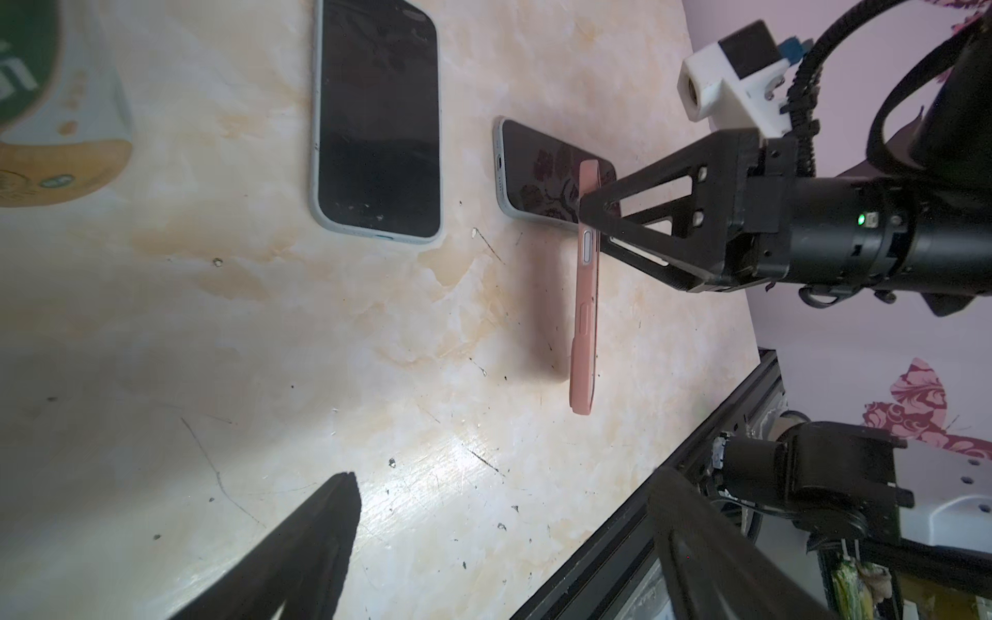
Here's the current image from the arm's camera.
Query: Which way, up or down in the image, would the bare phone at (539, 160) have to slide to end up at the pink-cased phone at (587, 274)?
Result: down
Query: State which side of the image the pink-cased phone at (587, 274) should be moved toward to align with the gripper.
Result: left
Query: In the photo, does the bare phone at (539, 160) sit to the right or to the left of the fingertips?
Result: right
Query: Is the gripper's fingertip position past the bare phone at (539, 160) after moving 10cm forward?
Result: no
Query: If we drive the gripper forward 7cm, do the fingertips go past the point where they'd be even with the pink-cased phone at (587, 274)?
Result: no
